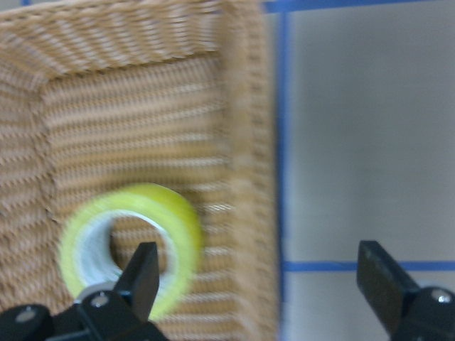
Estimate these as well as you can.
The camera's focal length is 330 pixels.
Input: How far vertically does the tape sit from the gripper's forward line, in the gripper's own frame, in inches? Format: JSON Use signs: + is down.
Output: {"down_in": 2.6}
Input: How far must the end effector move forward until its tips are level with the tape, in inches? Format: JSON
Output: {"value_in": 4.3}
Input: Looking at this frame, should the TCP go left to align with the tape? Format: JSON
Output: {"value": true}
